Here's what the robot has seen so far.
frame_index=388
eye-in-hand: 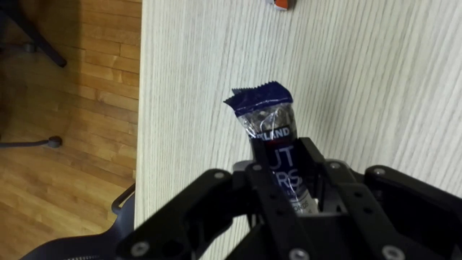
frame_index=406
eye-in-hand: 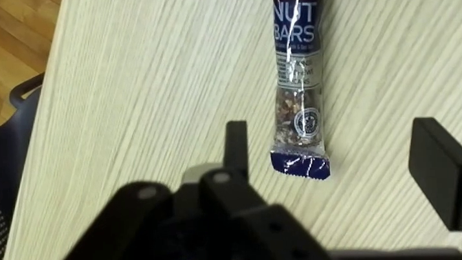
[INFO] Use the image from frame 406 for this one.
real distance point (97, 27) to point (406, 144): 263 millimeters
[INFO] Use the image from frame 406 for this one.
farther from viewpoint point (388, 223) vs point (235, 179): point (388, 223)
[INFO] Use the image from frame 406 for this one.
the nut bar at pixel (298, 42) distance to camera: 297 millimeters
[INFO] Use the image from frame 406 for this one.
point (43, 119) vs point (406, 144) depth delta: 147 millimeters
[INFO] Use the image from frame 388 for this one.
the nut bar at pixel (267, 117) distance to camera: 159 millimeters
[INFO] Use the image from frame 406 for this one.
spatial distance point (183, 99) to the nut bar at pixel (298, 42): 119 millimeters
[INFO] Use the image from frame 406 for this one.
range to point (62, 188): 470 millimeters
